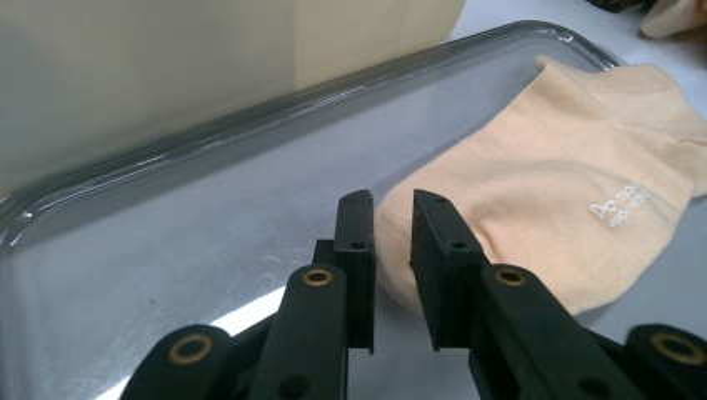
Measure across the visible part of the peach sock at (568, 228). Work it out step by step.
Actual size ≈ 7.9 cm
Edge pixels: (481, 130), (624, 290)
Size in pixels = √((624 − 481)² + (290 − 130)²) = 215 px
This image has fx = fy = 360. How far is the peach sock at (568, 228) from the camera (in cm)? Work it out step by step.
Distance from the camera = focal length × actual size ÷ size in pixels = 360 × 7.9 ÷ 215 = 13.2 cm
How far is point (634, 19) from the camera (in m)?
0.24
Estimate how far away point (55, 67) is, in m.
0.10
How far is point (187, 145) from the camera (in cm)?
14.6
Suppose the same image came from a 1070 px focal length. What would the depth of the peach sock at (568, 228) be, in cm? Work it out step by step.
Distance from the camera = focal length × actual size ÷ size in pixels = 1070 × 7.9 ÷ 215 = 39.3 cm
